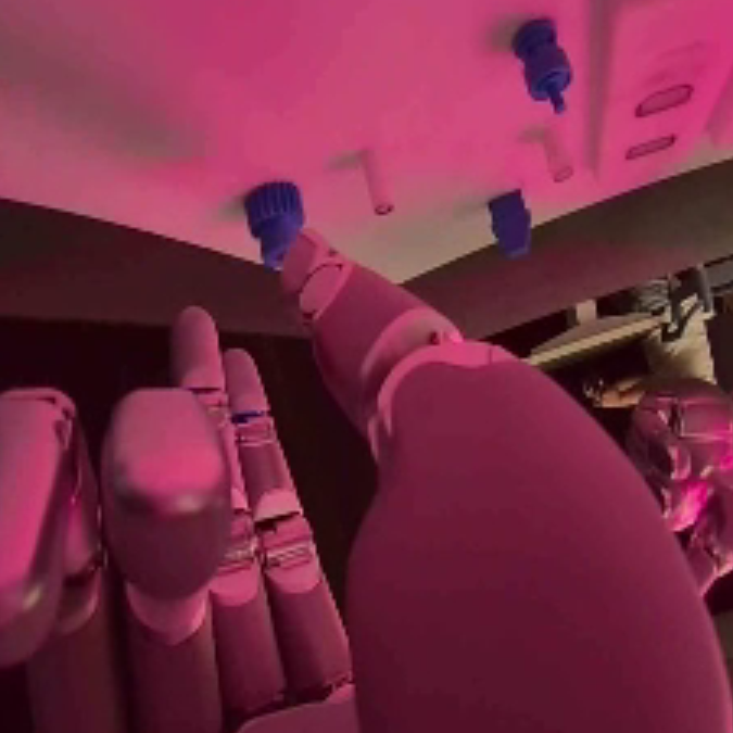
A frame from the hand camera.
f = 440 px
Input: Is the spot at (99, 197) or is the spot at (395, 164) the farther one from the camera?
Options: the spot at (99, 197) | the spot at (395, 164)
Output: the spot at (395, 164)
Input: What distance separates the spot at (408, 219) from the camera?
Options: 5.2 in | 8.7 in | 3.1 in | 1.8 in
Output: 8.7 in
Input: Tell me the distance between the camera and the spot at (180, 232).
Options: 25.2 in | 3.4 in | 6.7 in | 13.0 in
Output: 6.7 in
